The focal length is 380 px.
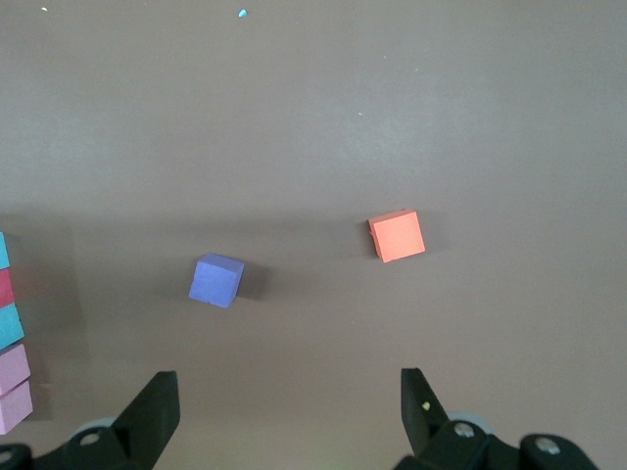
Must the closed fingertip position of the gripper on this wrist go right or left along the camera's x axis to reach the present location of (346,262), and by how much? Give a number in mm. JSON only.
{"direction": "right", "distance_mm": 59}

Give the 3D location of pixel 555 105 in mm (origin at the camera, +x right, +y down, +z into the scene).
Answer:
(354, -194, 553)

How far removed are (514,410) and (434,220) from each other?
0.358 m

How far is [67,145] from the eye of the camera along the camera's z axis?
1.915 feet

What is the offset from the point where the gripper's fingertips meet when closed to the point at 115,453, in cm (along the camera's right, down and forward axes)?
(-4.0, -0.4, -6.8)

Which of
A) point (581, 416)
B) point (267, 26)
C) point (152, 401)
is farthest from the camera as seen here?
point (581, 416)

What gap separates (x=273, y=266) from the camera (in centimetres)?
60.7

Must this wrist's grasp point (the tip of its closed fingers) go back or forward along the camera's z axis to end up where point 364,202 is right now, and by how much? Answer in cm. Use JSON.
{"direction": "forward", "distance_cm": 42.2}

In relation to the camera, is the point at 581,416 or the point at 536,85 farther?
the point at 581,416

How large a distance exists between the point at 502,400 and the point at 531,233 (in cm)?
28.7

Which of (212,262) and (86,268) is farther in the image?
(86,268)

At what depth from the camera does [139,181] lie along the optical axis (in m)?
0.590

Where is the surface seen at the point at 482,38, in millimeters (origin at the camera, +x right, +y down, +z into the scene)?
(240, -285, 541)

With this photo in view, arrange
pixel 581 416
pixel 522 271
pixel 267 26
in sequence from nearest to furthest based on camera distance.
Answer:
pixel 267 26
pixel 522 271
pixel 581 416

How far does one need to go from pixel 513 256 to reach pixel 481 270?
55 millimetres

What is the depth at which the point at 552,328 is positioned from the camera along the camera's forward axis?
24.03 inches

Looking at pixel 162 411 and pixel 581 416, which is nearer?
pixel 162 411

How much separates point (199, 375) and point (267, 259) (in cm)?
23.6

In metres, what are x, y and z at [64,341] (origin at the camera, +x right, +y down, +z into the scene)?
(-0.428, 0.178, 0.639)

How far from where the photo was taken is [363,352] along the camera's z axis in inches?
24.67

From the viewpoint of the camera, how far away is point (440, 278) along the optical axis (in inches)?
23.70

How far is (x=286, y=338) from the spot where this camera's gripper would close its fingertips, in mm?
477

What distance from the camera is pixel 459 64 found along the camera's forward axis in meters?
0.547

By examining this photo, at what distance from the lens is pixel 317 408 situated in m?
0.646

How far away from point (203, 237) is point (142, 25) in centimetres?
32.4

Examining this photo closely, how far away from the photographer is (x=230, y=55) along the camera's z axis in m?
0.555

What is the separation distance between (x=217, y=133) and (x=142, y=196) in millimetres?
155
